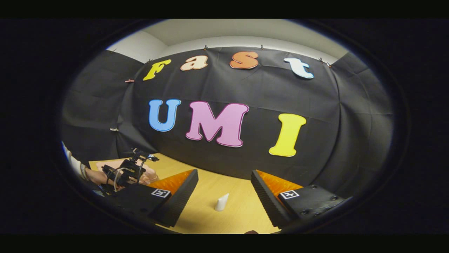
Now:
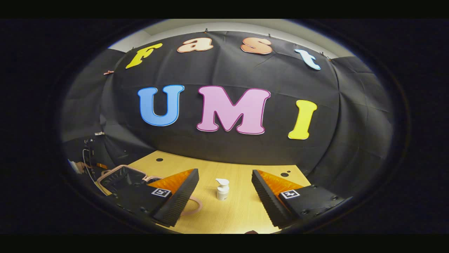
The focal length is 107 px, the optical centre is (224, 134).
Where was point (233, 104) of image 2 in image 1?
[215, 117]
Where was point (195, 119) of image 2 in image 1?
[185, 128]
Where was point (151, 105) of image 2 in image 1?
[157, 113]
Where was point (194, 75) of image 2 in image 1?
[189, 91]
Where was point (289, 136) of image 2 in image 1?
[271, 152]
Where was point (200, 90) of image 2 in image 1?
[190, 105]
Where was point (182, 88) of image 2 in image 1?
[179, 102]
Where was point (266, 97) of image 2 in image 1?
[244, 111]
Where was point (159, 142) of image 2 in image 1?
[161, 145]
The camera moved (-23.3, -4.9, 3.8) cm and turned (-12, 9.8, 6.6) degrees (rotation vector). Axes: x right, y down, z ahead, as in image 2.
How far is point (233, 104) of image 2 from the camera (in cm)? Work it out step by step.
Same point in image 1: (215, 117)
Lens distortion: too large to triangulate
Depth by eye: about 55.4 cm
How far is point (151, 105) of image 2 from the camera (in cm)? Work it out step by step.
Same point in image 1: (157, 113)
Lens distortion: too large to triangulate
Depth by eye: about 55.6 cm
